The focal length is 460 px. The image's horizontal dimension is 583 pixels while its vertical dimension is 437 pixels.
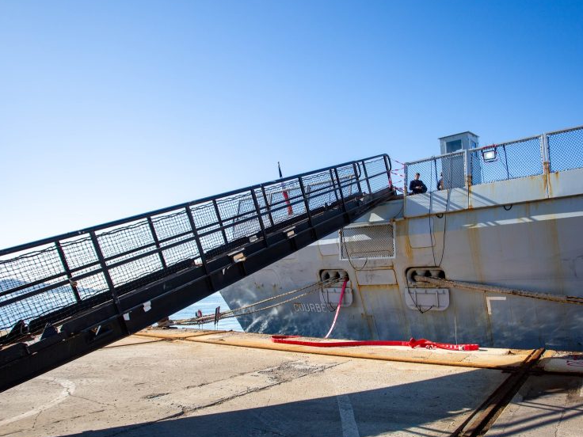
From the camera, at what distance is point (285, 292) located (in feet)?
46.4

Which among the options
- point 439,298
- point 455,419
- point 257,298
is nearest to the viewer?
point 455,419

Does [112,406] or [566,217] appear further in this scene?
[566,217]

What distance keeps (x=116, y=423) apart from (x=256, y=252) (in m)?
3.45

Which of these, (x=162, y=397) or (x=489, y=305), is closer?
(x=162, y=397)

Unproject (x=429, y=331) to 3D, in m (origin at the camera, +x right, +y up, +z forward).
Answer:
(3.44, -2.81, 11.02)

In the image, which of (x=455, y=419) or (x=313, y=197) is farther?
(x=313, y=197)

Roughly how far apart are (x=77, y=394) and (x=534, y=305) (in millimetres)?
8882

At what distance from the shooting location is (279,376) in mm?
7731

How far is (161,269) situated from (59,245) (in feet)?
5.35

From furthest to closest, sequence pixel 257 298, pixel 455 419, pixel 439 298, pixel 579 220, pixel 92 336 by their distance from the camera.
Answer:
pixel 257 298 > pixel 439 298 > pixel 579 220 > pixel 92 336 > pixel 455 419

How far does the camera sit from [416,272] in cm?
1122

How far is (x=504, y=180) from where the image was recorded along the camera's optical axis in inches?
384

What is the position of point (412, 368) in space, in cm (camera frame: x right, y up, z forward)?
(202, -251, 740)

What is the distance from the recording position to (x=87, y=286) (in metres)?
6.49

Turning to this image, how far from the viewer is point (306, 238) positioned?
9357mm

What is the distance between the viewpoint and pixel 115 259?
6.67 metres

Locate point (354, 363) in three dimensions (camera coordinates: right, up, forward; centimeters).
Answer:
(114, -263, 810)

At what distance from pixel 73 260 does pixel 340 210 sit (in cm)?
569

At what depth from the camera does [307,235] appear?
9.38m

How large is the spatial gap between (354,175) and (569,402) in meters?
7.06

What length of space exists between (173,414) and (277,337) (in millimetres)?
5061

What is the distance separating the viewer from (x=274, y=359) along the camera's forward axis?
29.8 feet
